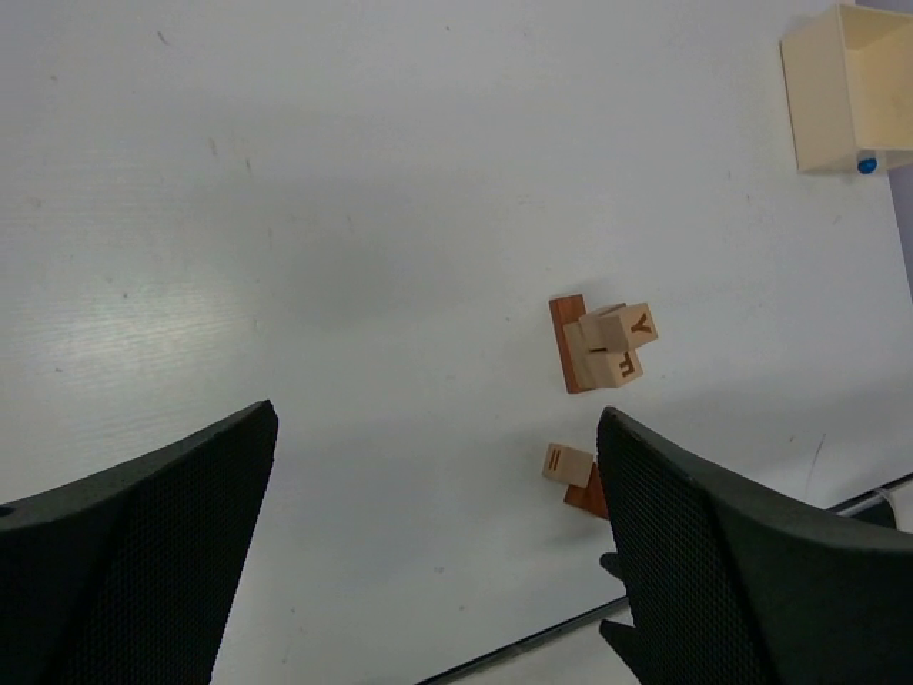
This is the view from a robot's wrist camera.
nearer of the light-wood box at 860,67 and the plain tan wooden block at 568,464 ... the plain tan wooden block
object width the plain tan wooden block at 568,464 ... 40 millimetres
